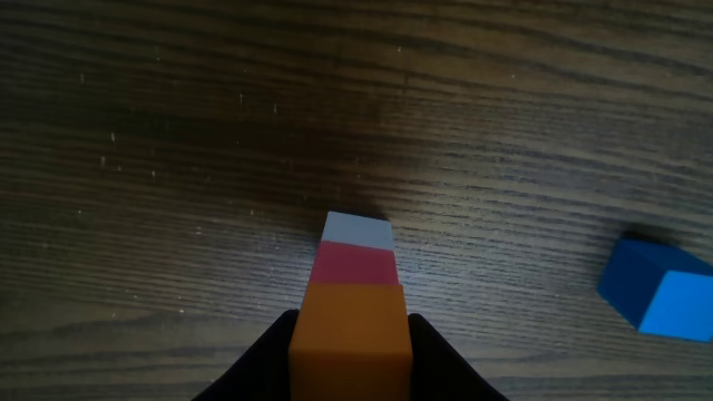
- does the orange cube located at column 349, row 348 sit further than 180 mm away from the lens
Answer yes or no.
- No
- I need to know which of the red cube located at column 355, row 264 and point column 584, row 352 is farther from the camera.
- Point column 584, row 352, by depth.
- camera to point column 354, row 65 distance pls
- Somewhere near 12.8 cm.
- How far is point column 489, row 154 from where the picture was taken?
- About 13.6 cm.
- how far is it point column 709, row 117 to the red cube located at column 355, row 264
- My estimate is 13.8 cm.
